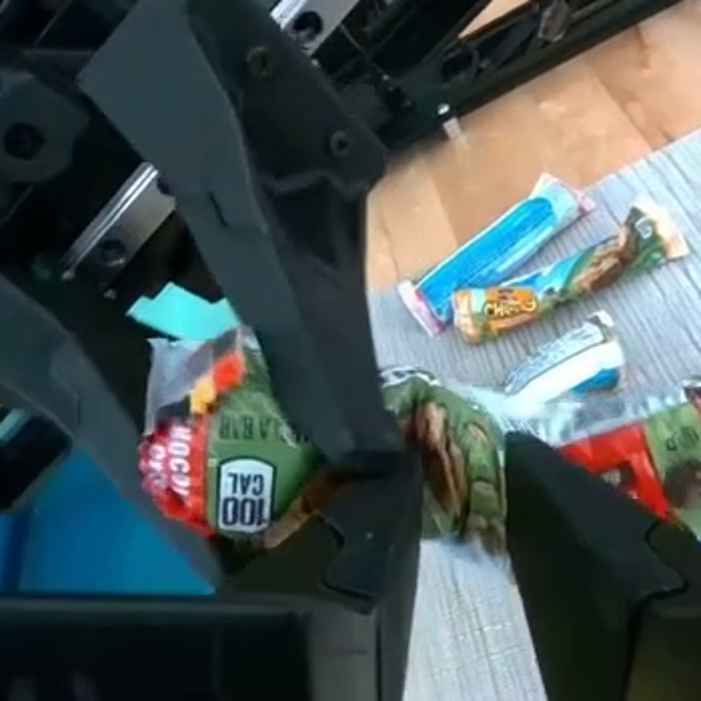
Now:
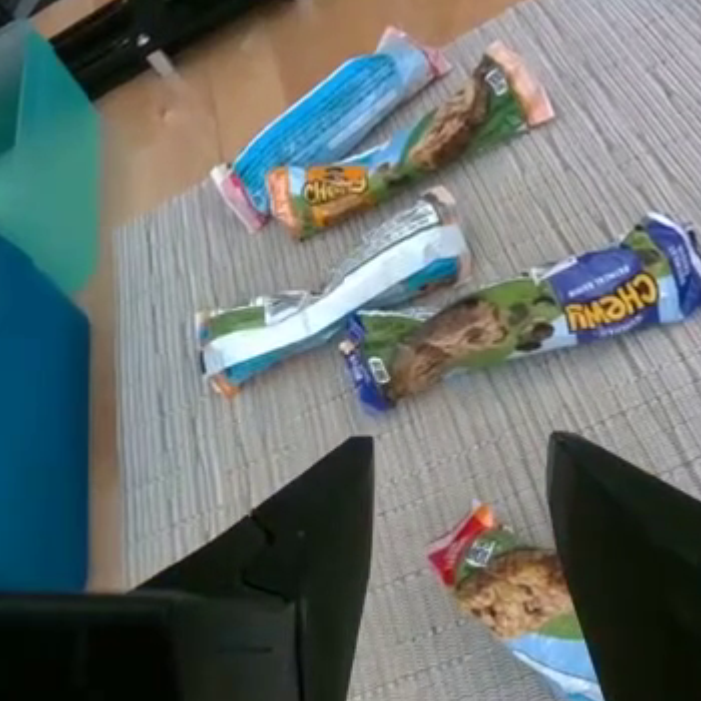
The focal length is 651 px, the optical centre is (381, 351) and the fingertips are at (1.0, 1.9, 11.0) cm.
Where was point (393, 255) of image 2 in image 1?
[567, 366]
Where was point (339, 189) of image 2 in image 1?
[513, 307]
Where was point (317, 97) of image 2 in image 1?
[491, 233]
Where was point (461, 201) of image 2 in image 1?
[616, 320]
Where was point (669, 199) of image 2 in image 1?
out of view
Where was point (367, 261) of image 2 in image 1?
[546, 370]
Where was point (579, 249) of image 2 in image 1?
out of view
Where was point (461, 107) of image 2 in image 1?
[615, 248]
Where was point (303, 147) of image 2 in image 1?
[478, 271]
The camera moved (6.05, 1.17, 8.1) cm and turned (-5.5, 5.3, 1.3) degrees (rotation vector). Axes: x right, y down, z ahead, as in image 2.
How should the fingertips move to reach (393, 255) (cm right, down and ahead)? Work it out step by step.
Same point in image 1: (567, 366)
Lens distortion: small
Without the rotation = (567, 366) rotated by (5.5, -5.3, -1.3) degrees = (503, 300)
Disparity in x = 503 - 393 = 110 px
Pixels from centre = 503 - 381 = 122 px
Depth = (focal length * move right - pixels from centre * move ahead) / disparity = (651 * 6.05 - 122 * 8.1) / 110 = (3938.55 - 988.2) / 110 = 2950.35 / 110 = 26.8 cm
Right of the camera = (x - centre x) * depth / focal length = (393 - 381) * 26.8 / 651 = 0.5 cm
Down from the camera = (y - centre y) * depth / focal length = (255 - 351) * 26.8 / 651 = -4.0 cm
Offset = (right, down, depth) - fingertips = (0.5, -4.0, 26.8) - (1.0, 1.9, 11.0) = (-0.5, -5.9, 15.8) cm
Between the fingers? no
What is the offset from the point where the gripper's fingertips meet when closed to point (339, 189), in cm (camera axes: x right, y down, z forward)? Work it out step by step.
Same point in image 1: (513, 307)
Lens distortion: small
Without the rotation = (513, 307) rotated by (5.5, -5.3, -1.3) degrees = (451, 242)
Disparity in x = 451 - 339 = 112 px
Pixels from centre = 451 - 381 = 70 px
Depth = (focal length * move right - pixels from centre * move ahead) / disparity = (651 * 6.05 - 70 * 8.1) / 112 = (3938.55 - 567) / 112 = 3371.55 / 112 = 30.1 cm
Right of the camera = (x - centre x) * depth / focal length = (339 - 381) * 30.1 / 651 = -1.9 cm
Down from the camera = (y - centre y) * depth / focal length = (189 - 351) * 30.1 / 651 = -7.5 cm
Offset = (right, down, depth) - fingertips = (-1.9, -7.5, 30.1) - (1.0, 1.9, 11.0) = (-2.9, -9.4, 19.1) cm
Between the fingers? no
